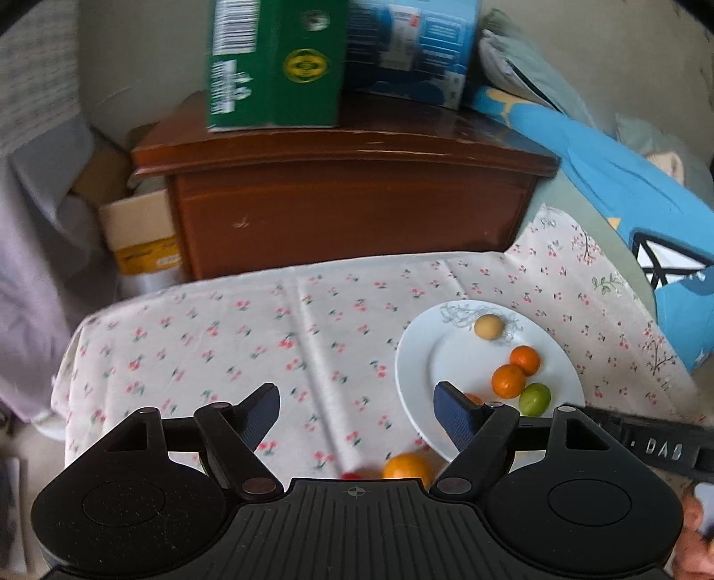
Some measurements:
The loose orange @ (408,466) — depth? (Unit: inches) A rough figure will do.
roughly 8 in
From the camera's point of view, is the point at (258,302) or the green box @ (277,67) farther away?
the point at (258,302)
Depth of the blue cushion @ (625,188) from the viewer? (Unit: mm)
roughly 274 mm
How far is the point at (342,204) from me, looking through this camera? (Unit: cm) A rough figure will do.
roughly 34 cm
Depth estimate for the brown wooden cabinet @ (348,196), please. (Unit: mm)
roughly 336 mm
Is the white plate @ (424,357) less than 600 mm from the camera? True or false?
true
